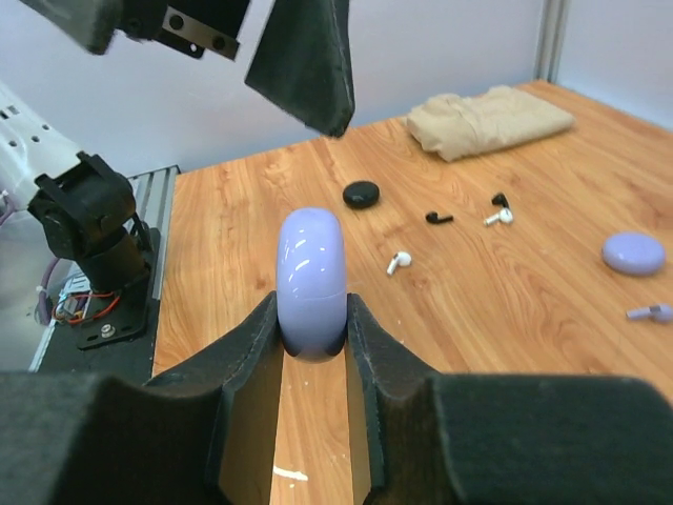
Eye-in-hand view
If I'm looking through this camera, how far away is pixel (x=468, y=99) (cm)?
69.9 centimeters

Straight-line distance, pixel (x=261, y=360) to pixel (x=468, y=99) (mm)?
715 millimeters

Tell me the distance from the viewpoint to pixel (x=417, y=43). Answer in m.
0.712 meters

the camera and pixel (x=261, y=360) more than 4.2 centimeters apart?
Yes

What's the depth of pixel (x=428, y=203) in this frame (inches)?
20.7 inches

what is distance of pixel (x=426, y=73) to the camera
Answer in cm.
74.7 centimeters

